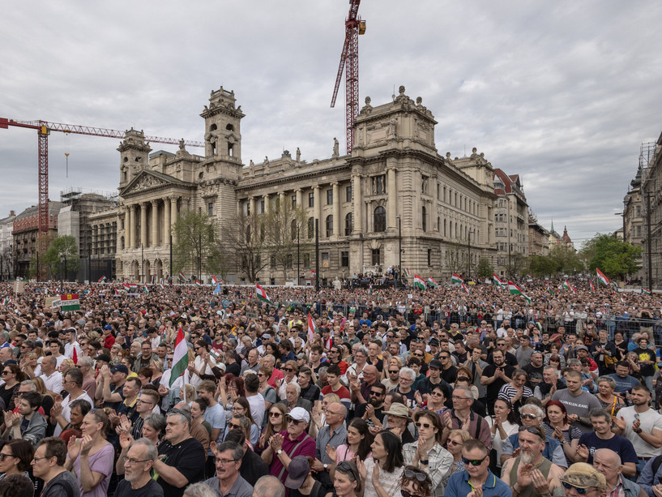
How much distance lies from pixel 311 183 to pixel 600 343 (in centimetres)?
5145

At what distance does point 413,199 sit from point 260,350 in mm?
42533

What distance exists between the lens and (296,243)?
188 ft

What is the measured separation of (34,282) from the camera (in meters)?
52.3

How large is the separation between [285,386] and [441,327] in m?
8.28

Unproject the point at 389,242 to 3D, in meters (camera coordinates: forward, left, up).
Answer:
(51.73, -5.97, 0.55)

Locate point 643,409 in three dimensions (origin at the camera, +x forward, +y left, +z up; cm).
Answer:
(608, -369, -193)

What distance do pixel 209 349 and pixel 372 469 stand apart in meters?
6.56

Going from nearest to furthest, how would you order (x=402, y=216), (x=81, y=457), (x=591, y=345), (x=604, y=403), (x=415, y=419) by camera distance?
(x=81, y=457) → (x=415, y=419) → (x=604, y=403) → (x=591, y=345) → (x=402, y=216)

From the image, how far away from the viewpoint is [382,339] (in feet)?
40.5

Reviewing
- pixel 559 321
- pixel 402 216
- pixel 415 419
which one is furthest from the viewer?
pixel 402 216

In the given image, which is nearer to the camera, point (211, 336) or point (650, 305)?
point (211, 336)

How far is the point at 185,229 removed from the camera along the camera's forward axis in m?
59.3

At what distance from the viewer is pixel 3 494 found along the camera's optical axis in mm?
3040

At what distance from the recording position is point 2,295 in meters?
28.8

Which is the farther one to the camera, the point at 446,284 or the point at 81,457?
the point at 446,284

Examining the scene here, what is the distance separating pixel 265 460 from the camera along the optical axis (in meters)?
4.87

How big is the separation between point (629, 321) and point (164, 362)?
14.5 meters

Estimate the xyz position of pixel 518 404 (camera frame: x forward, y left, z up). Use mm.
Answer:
(7433, -2766, -2346)

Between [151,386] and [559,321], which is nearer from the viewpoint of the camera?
[151,386]

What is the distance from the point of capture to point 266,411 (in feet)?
22.2

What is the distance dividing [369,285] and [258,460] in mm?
36255

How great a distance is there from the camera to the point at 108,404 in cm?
703
